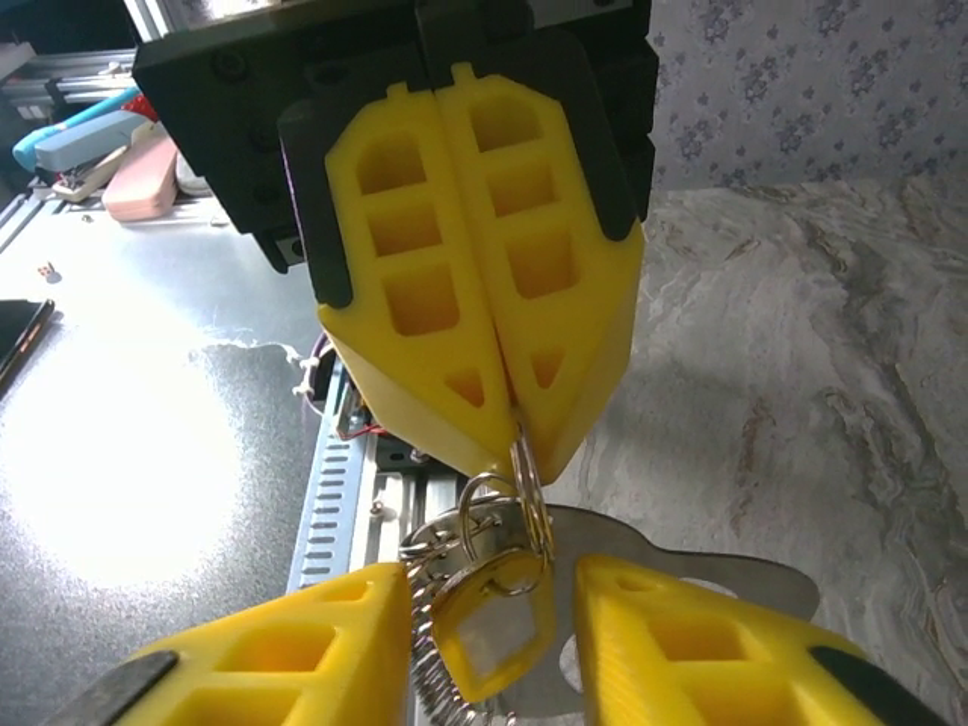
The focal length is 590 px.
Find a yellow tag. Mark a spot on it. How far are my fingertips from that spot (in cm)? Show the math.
Where the fingertips would meet: at (492, 587), depth ≈ 9.3 cm
Yellow tag: at (492, 636), depth ≈ 9.3 cm
Ahead = object depth - fingertip depth = 9.3 - 9.3 = 0.0 cm
Right of the fingertips ≈ 0.0 cm
Down from the fingertips ≈ 0.8 cm
Total distance = √(ahead² + right² + down²) = √(0.0² + 0.0² + 0.8²) = 0.8 cm
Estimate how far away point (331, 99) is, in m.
0.098
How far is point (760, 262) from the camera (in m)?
0.573
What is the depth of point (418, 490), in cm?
42.6
